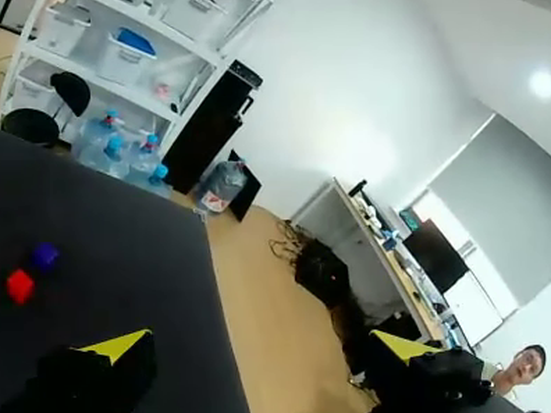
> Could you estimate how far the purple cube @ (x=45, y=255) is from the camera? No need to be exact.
32 cm
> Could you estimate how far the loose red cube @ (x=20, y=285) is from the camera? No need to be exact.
26 cm
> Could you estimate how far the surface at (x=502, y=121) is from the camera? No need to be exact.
231 cm
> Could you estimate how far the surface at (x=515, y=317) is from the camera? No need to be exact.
162 cm
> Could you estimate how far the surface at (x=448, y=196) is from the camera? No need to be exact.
261 cm
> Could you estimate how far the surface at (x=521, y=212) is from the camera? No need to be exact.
194 cm
